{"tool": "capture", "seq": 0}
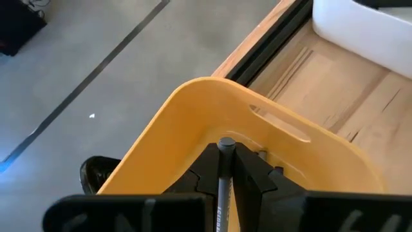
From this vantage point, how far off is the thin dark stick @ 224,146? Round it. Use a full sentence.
The camera sees the thin dark stick @ 224,146 at a depth of 0.10 meters.
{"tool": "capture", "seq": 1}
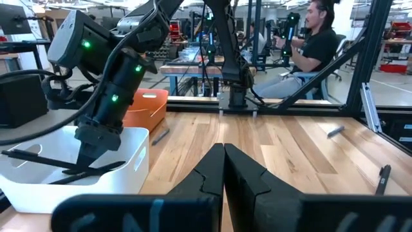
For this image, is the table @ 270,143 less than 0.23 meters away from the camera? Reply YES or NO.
NO
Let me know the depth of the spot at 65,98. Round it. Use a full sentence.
Seen from the camera, the spot at 65,98 lies at a depth of 0.32 meters.
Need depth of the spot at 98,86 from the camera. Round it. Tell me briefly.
The spot at 98,86 sits 0.30 meters from the camera.
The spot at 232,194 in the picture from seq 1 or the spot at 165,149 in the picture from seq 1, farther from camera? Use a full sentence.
Comparing the spot at 232,194 in the picture from seq 1 with the spot at 165,149 in the picture from seq 1, the object at greater depth is the spot at 165,149 in the picture from seq 1.
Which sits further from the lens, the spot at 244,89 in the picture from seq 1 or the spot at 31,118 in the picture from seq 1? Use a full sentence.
Measured from the camera, the farther of the spot at 31,118 in the picture from seq 1 and the spot at 244,89 in the picture from seq 1 is the spot at 31,118 in the picture from seq 1.
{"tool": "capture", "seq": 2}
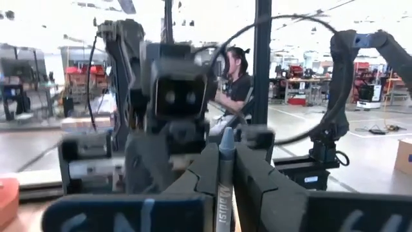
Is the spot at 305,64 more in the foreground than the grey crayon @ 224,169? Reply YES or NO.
NO
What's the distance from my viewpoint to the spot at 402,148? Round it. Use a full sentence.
The spot at 402,148 lies at roughly 2.33 meters from the camera.
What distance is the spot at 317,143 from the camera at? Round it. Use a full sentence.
The spot at 317,143 lies at roughly 0.68 meters from the camera.
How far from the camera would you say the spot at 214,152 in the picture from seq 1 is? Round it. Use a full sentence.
The z-distance from the camera to the spot at 214,152 in the picture from seq 1 is 0.09 meters.
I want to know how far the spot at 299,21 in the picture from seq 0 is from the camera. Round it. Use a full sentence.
The picture puts the spot at 299,21 in the picture from seq 0 at a depth of 0.23 meters.
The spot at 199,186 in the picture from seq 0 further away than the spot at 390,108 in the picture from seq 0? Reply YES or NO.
NO
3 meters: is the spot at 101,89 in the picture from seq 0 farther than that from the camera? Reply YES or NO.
NO
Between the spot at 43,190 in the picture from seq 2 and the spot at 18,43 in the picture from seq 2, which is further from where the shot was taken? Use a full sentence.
Between the spot at 18,43 in the picture from seq 2 and the spot at 43,190 in the picture from seq 2, the greater distance from the camera belongs to the spot at 18,43 in the picture from seq 2.
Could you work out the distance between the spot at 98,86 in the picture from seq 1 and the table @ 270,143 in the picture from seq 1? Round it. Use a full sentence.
The distance from the spot at 98,86 in the picture from seq 1 to the table @ 270,143 in the picture from seq 1 is 0.39 meters.
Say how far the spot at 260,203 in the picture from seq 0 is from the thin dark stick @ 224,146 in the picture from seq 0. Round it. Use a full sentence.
Measured point to point, the spot at 260,203 in the picture from seq 0 and the thin dark stick @ 224,146 in the picture from seq 0 are 0.04 meters apart.
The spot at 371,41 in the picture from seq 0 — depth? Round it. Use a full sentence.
The range from the camera to the spot at 371,41 in the picture from seq 0 is 0.18 meters.
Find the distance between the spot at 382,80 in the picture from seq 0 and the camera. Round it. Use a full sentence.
The z-distance from the camera to the spot at 382,80 in the picture from seq 0 is 0.19 meters.
